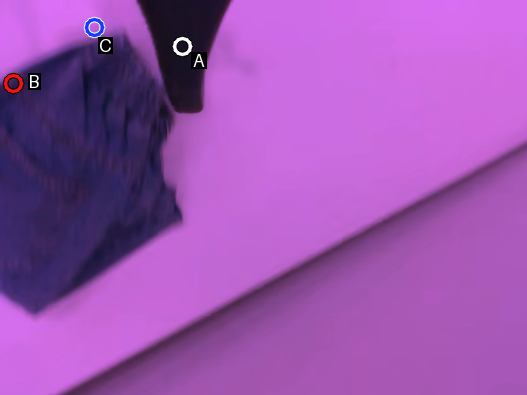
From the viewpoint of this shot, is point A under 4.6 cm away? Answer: no
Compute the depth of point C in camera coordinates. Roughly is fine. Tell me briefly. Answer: Around 48 cm.
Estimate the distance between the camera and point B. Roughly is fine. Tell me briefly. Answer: Approximately 46 cm.
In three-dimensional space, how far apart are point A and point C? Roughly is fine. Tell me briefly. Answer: Looks like 43 cm.
